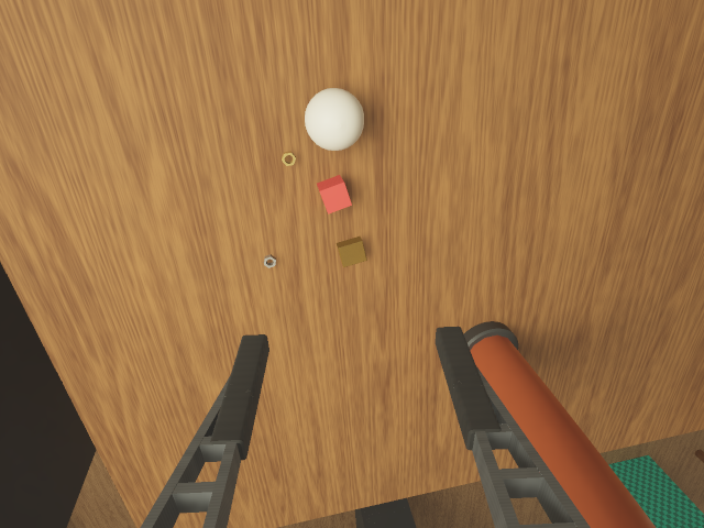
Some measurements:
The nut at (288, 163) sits 44.3cm from the camera.
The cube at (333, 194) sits 44.5cm from the camera.
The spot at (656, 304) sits 65.8cm from the camera.
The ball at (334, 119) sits 38.2cm from the camera.
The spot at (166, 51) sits 38.1cm from the camera.
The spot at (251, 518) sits 70.6cm from the camera.
